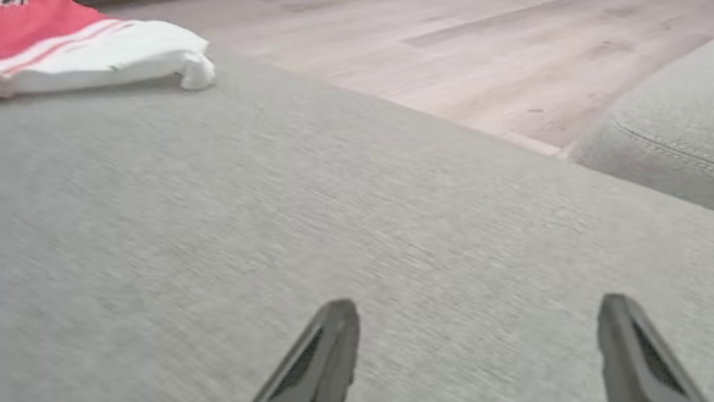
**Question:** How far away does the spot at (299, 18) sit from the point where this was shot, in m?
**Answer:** It's 1.986 m away.

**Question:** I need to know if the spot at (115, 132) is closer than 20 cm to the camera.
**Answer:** No.

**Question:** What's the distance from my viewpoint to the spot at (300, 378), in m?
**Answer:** The depth is 0.092 m.

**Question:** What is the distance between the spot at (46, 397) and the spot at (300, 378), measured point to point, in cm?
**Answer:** ~9.8 cm

